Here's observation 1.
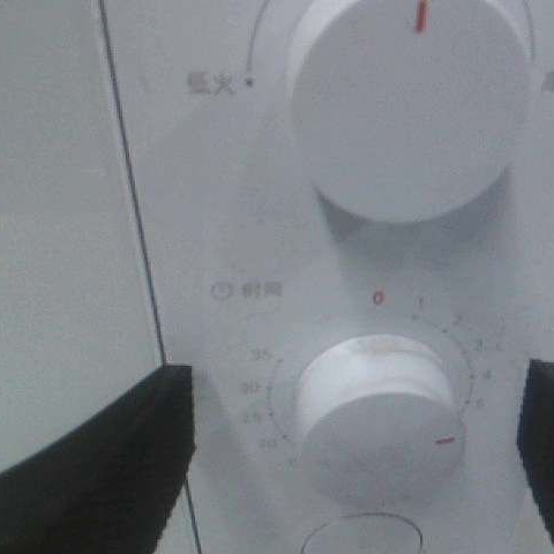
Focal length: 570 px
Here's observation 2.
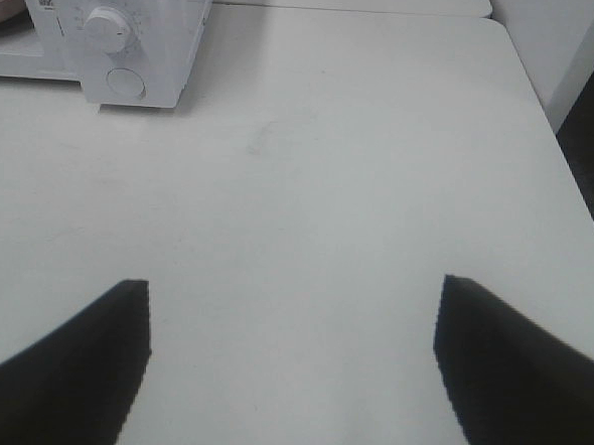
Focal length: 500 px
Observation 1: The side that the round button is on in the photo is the right.
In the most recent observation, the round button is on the left.
